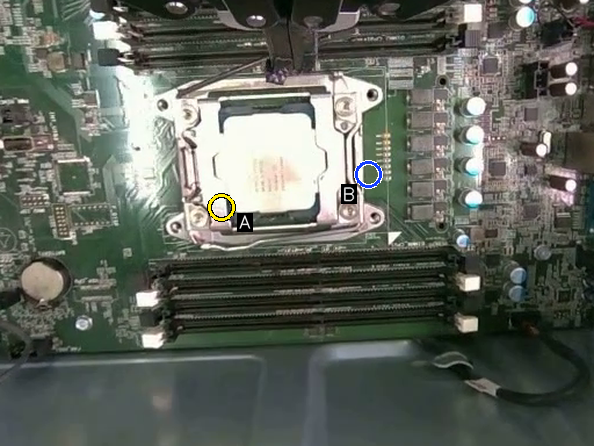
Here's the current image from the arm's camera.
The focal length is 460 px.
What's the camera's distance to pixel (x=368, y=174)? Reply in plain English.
From the look of it, pixel (x=368, y=174) is 21.5 cm from the camera.
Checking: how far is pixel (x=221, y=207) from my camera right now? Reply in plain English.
The depth of pixel (x=221, y=207) is 21.4 cm.
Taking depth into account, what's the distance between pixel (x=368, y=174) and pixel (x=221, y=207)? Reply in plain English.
From pixel (x=368, y=174) to pixel (x=221, y=207) it is 7.0 cm.
